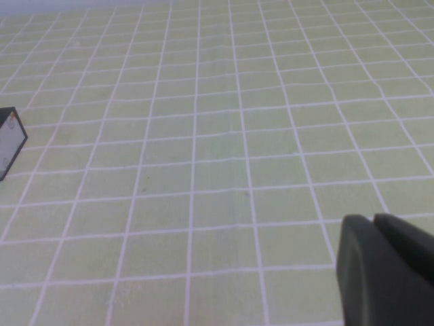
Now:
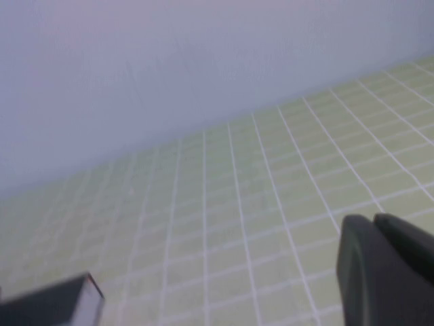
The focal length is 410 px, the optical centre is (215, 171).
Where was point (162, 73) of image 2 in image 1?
out of view
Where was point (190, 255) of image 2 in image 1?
[131, 118]
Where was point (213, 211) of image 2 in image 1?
[165, 82]
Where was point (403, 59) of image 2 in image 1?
out of view
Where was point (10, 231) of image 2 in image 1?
out of view
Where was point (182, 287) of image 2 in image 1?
[116, 145]
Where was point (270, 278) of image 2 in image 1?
[211, 153]
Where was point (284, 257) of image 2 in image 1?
[229, 138]
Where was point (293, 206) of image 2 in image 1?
[249, 95]
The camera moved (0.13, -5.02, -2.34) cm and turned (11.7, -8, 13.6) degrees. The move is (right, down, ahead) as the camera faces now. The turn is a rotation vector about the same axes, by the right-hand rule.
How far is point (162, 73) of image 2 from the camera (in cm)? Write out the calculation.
Match in image 1: out of view, so can't triangulate
Depth by eye ≈ 76.6 cm
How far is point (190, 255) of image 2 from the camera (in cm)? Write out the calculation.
Match in image 1: (131, 118)
Lens distortion: small
Without the rotation = (131, 118) rotated by (-11.7, 8, -13.6) degrees = (189, 216)
Shift in y = 216 − 255 = -39 px
Pixels from centre = 216 − 171 = 45 px
Depth = (focal length × move down − pixels from centre × move ahead) ÷ shift = (410 × (-5.02) − 45 × (-2.34)) ÷ (-39) = (-2058.2 − (-105.3)) ÷ (-39) = -1952.9 ÷ (-39) = 50.1 cm
